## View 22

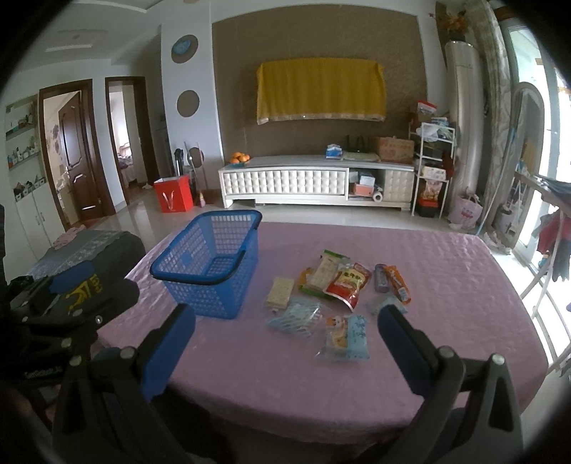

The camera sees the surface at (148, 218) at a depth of 201.5 cm.
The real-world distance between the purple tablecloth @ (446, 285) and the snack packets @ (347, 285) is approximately 25.9 cm.
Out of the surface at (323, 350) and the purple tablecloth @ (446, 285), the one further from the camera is the purple tablecloth @ (446, 285).
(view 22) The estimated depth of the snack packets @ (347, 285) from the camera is 42.0 cm.
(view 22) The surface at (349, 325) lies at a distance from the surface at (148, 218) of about 235.6 cm.
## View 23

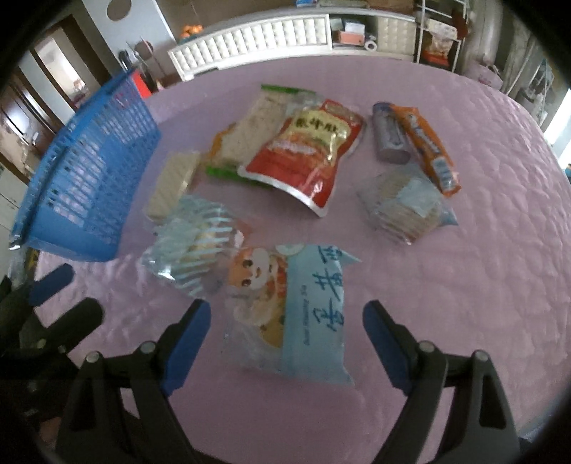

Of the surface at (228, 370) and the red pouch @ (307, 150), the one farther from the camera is the red pouch @ (307, 150).
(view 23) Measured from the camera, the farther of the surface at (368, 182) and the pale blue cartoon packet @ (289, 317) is the surface at (368, 182).
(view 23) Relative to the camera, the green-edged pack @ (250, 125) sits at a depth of 19.3 cm.
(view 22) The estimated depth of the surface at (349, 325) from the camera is 32.6 cm.
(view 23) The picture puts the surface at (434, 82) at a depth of 22.1 cm.
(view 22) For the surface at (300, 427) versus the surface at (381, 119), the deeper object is the surface at (381, 119).
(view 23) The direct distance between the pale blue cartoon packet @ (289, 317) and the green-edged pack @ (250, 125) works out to 18.1 cm.
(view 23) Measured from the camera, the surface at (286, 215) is 17.5 cm away.
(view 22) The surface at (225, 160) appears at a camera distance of 211.5 cm.
